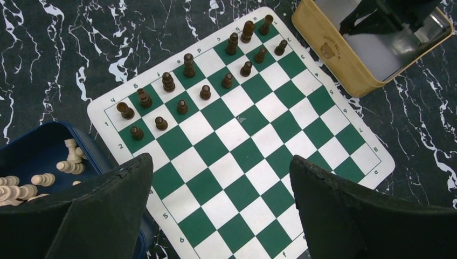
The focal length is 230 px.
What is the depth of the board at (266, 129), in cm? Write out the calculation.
True span ~ 33.1 cm
Edge pixels: (149, 210), (333, 84)
Span in the image = sqrt((333 - 149)**2 + (210 - 84)**2) = 223 px
Distance from the camera = focal length * true span / span in the image = 230 * 33.1 / 223 = 34.1 cm
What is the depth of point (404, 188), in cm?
34.9
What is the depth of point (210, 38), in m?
0.37
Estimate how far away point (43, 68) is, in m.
0.33
